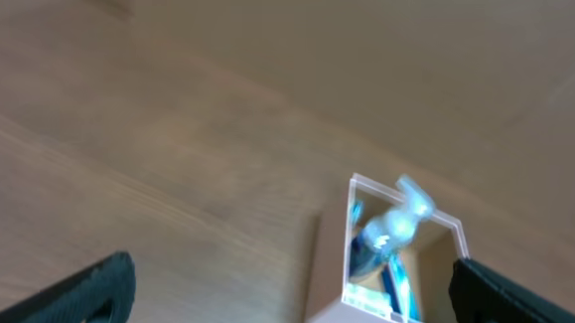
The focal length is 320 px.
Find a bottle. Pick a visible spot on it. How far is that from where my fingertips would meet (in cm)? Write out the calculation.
Where the fingertips would meet: pixel (292, 268), depth ≈ 9.5 cm
Bottle: pixel (387, 234), depth ≈ 39.9 cm
Forward = object depth - fingertip depth = 39.9 - 9.5 = 30.4 cm
Right of the fingertips ≈ 11.5 cm
Down from the fingertips ≈ 6.5 cm
Total distance = sqrt(forward^2 + right^2 + down^2) = sqrt(30.4^2 + 11.5^2 + 6.5^2) = 33.1 cm
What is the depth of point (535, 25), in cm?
53.3
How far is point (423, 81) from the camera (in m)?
0.634
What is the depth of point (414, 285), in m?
0.508
